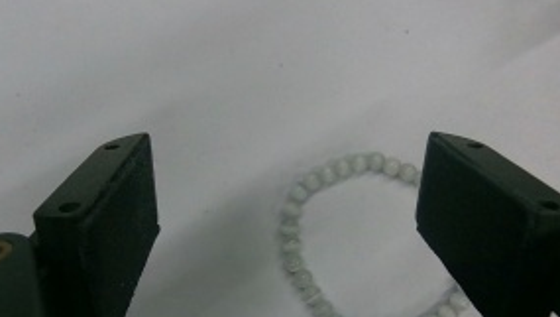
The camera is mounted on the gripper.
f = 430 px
From the camera, the spot at (285, 52) is more distant than the spot at (93, 229) by 8.1 centimeters.
From the camera's viewpoint, the closer of the spot at (268, 229) and the spot at (488, 30) is the spot at (268, 229).
The spot at (376, 314) sits 13.9 centimeters from the camera.
The estimated distance from the spot at (488, 30) to the spot at (285, 52) is 7.7 centimeters.
The spot at (289, 292) has a depth from the camera of 13.7 centimeters.
The distance from the camera to the spot at (333, 296) is 13.9 centimeters.
